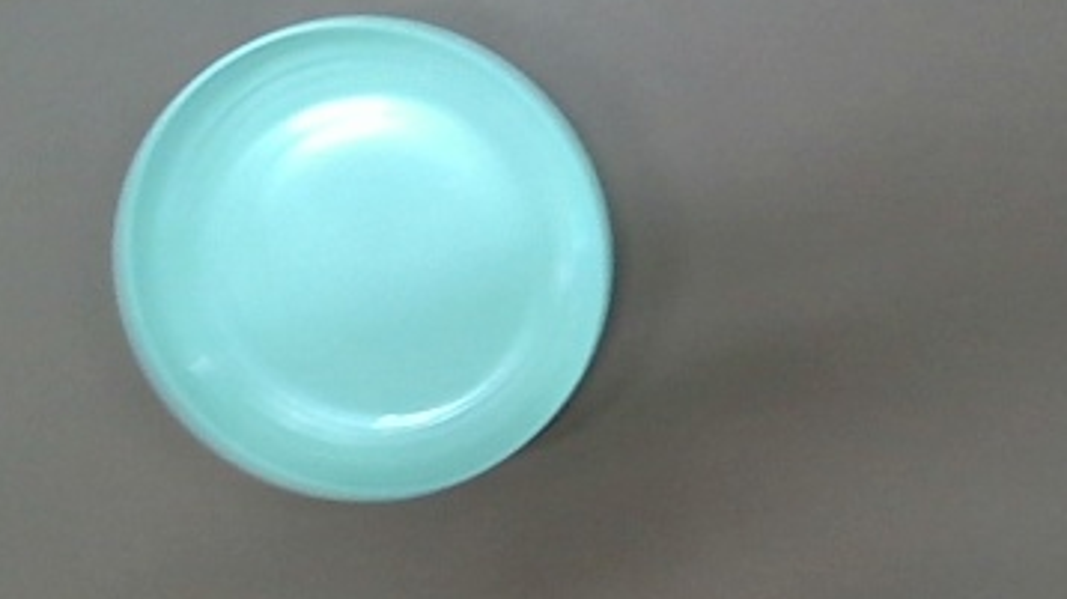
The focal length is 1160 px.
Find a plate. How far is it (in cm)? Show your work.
Pixel: (362, 233)
Edges: (114, 257), (609, 257)
Apparent size = 609 − 114 = 495 px
True size ≈ 20.0 cm
Depth = focal length × true size ÷ apparent size = 1160 × 20.0 ÷ 495 = 46.9 cm
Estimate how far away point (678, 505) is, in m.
0.52
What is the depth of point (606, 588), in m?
0.53
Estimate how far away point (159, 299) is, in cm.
47.4
